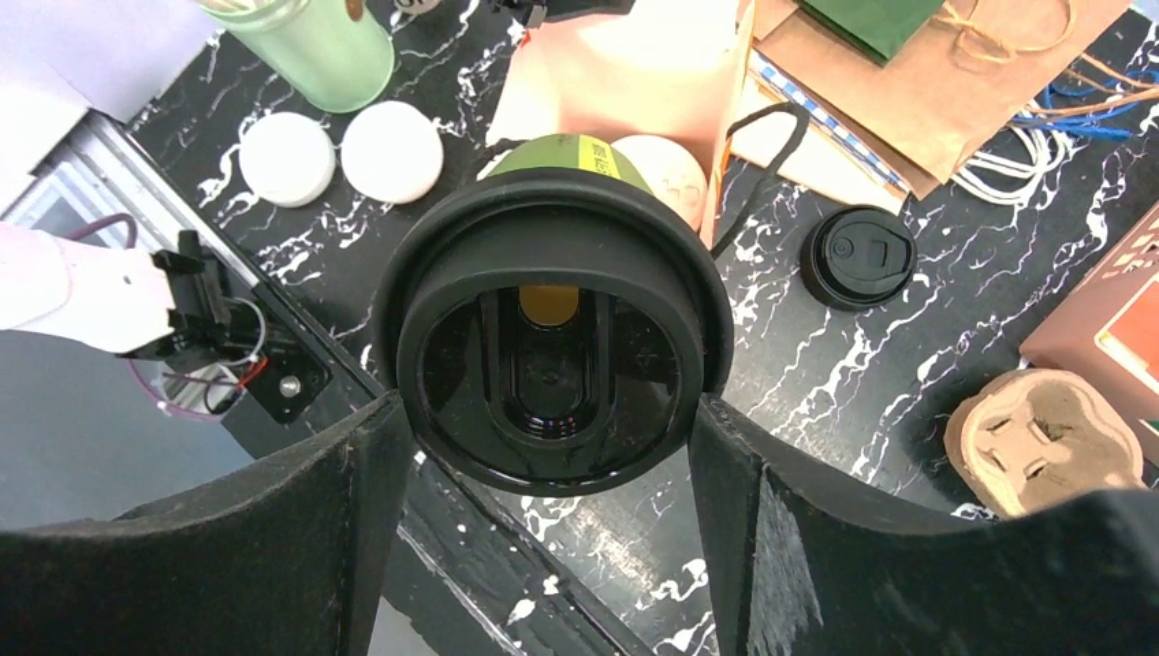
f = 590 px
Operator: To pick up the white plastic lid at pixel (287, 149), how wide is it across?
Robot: 3.5 inches
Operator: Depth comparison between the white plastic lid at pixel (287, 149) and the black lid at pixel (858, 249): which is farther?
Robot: The white plastic lid
